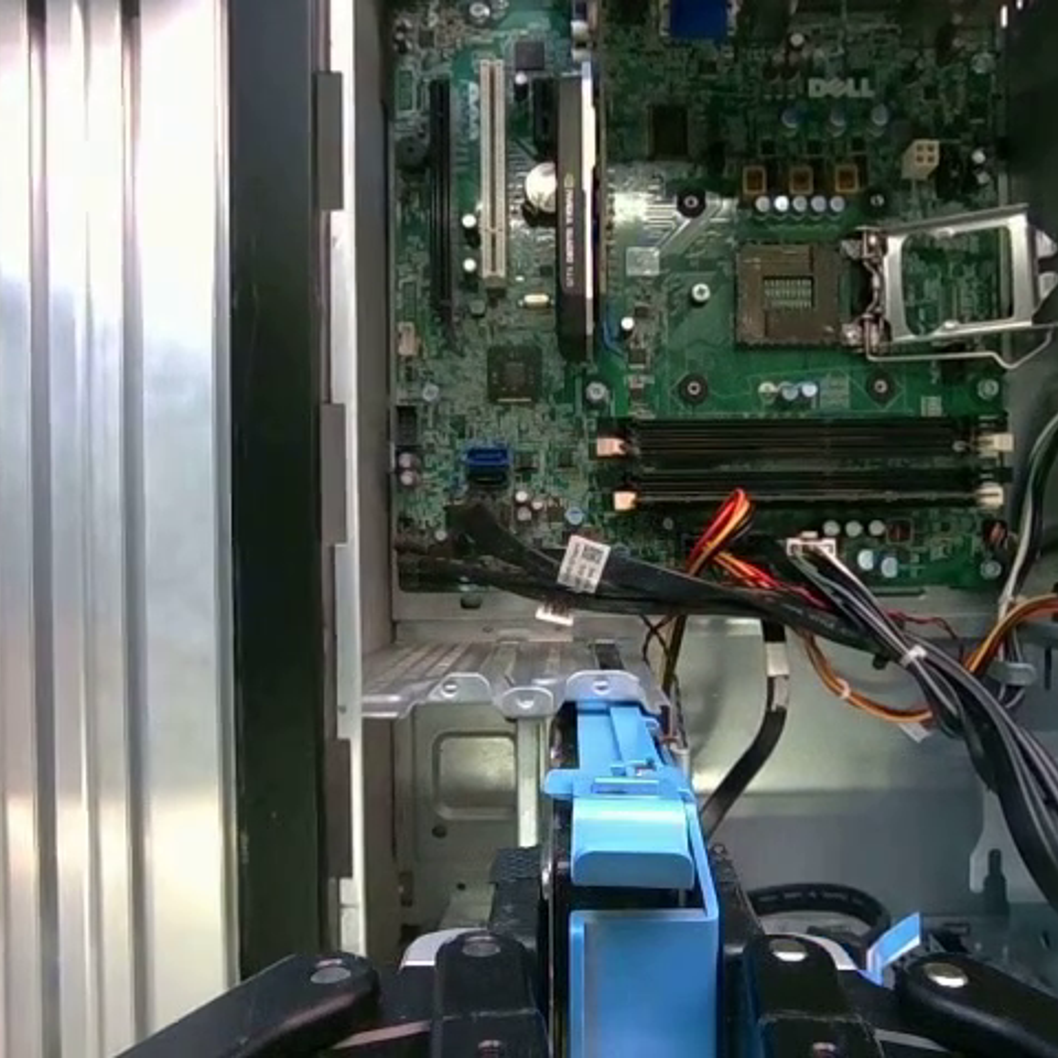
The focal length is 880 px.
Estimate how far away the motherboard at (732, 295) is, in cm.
33.5
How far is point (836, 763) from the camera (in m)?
0.365
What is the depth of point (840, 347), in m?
0.349
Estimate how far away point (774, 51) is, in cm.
34.7
